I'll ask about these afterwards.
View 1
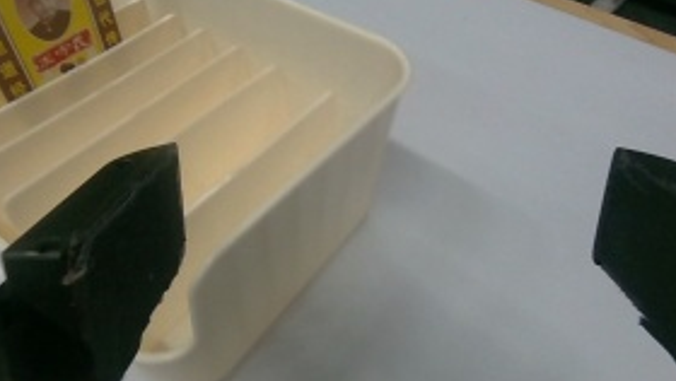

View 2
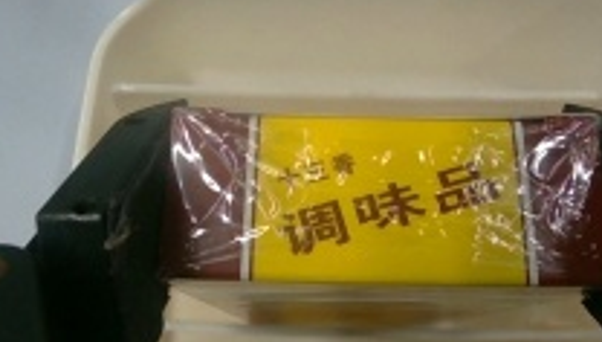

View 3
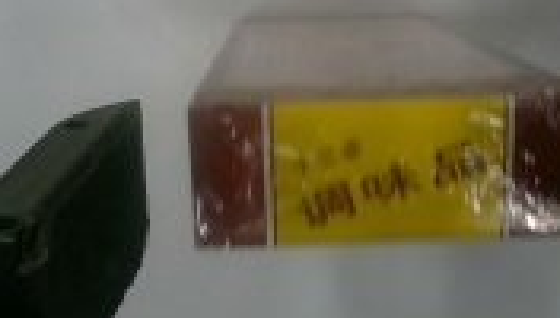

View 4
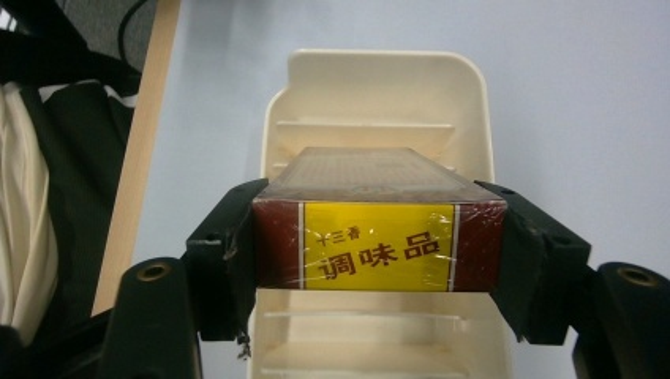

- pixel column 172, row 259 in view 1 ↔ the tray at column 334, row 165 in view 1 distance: 0.093 m
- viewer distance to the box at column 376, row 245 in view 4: 0.079 m
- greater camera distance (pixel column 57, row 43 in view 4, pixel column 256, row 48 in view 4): pixel column 57, row 43 in view 4
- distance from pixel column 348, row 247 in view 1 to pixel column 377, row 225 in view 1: 0.020 m
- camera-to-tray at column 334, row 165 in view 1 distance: 0.178 m
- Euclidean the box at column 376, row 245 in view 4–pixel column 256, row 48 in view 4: 0.294 m
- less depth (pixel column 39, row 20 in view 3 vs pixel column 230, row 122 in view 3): pixel column 230, row 122 in view 3
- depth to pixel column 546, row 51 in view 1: 0.363 m
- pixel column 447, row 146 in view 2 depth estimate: 0.078 m
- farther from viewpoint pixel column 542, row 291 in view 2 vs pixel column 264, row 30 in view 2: pixel column 264, row 30 in view 2
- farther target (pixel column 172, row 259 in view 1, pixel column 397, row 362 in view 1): pixel column 397, row 362 in view 1
